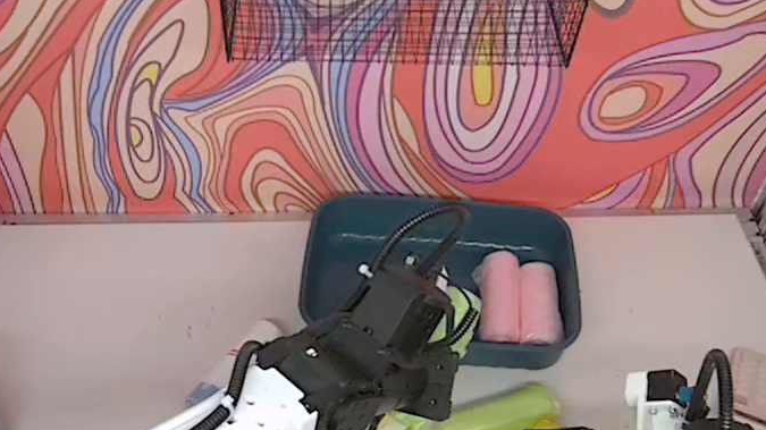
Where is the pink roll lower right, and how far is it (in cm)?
(539, 315), 106.6 cm
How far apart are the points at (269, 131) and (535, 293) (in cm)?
42.2
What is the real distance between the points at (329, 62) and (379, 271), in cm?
51.7
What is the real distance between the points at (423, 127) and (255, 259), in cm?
30.2
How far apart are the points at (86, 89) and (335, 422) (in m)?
0.699
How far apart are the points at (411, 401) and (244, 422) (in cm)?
23.6
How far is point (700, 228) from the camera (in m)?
1.230
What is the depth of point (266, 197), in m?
1.234
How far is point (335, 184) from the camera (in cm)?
122.8
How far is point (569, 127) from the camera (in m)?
1.155
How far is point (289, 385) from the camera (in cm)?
58.2
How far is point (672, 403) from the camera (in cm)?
73.3
